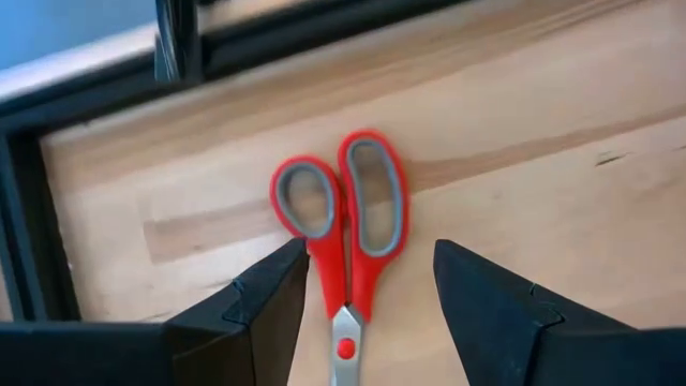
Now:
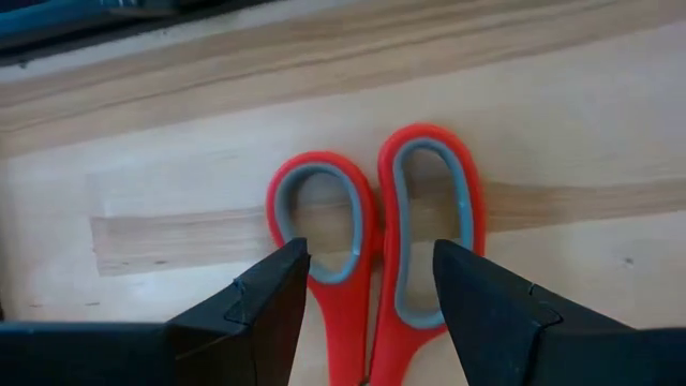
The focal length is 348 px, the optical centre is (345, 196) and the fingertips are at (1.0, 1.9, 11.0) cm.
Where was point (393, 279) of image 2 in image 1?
[356, 229]
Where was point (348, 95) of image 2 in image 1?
[316, 118]
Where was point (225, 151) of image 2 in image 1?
[236, 164]
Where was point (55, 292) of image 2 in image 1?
[118, 282]
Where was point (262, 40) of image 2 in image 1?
[254, 91]
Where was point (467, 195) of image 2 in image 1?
[396, 170]
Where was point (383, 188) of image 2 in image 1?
[342, 171]
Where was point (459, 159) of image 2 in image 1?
[387, 150]
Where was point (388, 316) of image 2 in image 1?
[357, 254]
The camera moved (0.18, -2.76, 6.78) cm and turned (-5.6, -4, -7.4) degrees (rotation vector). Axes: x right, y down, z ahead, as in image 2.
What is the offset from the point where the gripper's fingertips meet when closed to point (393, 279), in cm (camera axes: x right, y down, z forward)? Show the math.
In image 1: (356, 229)
Lens distortion: small
Without the rotation = (356, 229) rotated by (5.6, 4, 7.4) degrees = (378, 198)
Parallax in y = 198 - 279 = -81 px
Pixels from centre = 198 - 196 = 2 px
Depth = (focal length * move down - pixels from centre * move ahead) / parallax = (348 * (-2.76) - 2 * 6.78) / (-81) = (-960.48 - 13.56) / (-81) = -974.04 / (-81) = 12.0 cm
Right of the camera = (x - centre x) * depth / focal length = (393 - 345) * 12.0 / 348 = 1.7 cm
Down from the camera = (y - centre y) * depth / focal length = (279 - 196) * 12.0 / 348 = 2.9 cm
Offset = (right, down, depth) - fingertips = (1.7, 2.9, 12.0) - (1.0, 1.9, 11.0) = (0.7, 1.0, 1.0) cm
Between the fingers? maybe
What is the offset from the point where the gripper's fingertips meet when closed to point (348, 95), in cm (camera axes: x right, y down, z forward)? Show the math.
In image 1: (316, 118)
Lens distortion: small
Without the rotation = (316, 118) rotated by (5.6, 4, 7.4) degrees = (353, 80)
Parallax in y = 80 - 95 = -15 px
Pixels from centre = 80 - 196 = -116 px
Depth = (focal length * move down - pixels from centre * move ahead) / parallax = (348 * (-2.76) - (-116) * 6.78) / (-15) = (-960.48 - (-786.48)) / (-15) = -174 / (-15) = 11.6 cm
Right of the camera = (x - centre x) * depth / focal length = (348 - 345) * 11.6 / 348 = 0.1 cm
Down from the camera = (y - centre y) * depth / focal length = (95 - 196) * 11.6 / 348 = -3.4 cm
Offset = (right, down, depth) - fingertips = (0.1, -3.4, 11.6) - (1.0, 1.9, 11.0) = (-0.9, -5.3, 0.6) cm
Between the fingers? no
